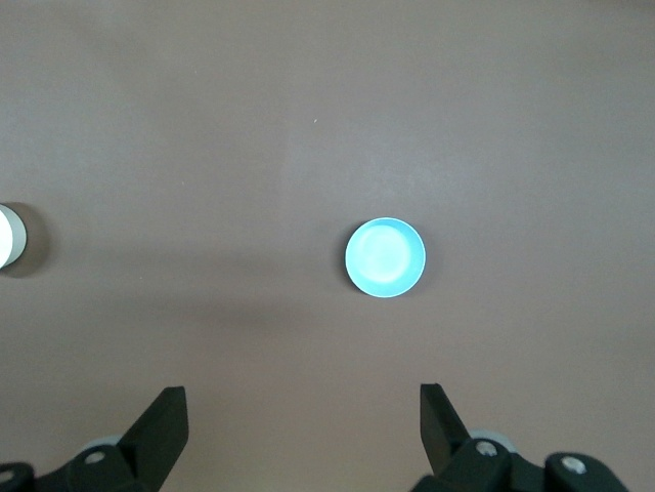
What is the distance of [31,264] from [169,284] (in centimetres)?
22.3

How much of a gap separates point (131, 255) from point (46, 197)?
0.159 meters

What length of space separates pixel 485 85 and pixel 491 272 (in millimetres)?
294

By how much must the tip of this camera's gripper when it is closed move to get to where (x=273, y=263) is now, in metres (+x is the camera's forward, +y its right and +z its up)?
(0.471, -0.079, 0.034)

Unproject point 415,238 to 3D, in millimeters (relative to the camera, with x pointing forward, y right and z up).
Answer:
(604, 129, 14)

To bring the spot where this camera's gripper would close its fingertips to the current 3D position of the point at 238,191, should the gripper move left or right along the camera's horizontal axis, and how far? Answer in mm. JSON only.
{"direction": "left", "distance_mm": 132}

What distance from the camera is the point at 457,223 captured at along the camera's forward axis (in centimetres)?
63.3

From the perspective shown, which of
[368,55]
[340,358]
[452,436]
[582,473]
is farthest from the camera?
[340,358]

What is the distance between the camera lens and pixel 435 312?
2.124ft

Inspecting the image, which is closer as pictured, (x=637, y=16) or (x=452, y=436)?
(x=452, y=436)

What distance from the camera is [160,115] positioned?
0.608 m

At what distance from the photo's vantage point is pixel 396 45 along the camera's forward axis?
60.3cm

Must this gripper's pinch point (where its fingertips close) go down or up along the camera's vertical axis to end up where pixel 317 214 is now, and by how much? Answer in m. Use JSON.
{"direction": "up", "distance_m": 0.112}

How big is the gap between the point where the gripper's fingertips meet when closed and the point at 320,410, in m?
0.540

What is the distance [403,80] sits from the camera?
0.609m

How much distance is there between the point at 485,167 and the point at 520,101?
0.114 metres

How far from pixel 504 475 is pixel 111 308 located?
0.675 metres

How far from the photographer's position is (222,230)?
62.8 centimetres

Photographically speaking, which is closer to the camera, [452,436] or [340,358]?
[452,436]

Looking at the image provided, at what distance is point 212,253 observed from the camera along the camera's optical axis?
0.632 m

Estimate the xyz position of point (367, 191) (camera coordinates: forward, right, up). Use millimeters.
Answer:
(626, 60, 89)

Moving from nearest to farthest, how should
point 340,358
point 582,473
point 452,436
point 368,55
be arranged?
point 582,473, point 452,436, point 368,55, point 340,358

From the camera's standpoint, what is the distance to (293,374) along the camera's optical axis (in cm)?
65.4

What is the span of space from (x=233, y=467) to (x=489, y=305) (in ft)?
1.668

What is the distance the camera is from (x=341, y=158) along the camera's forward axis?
2.033 ft

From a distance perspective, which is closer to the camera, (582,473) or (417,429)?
(582,473)

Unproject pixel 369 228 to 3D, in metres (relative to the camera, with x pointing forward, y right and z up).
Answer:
(0.618, 0.062, 0.030)
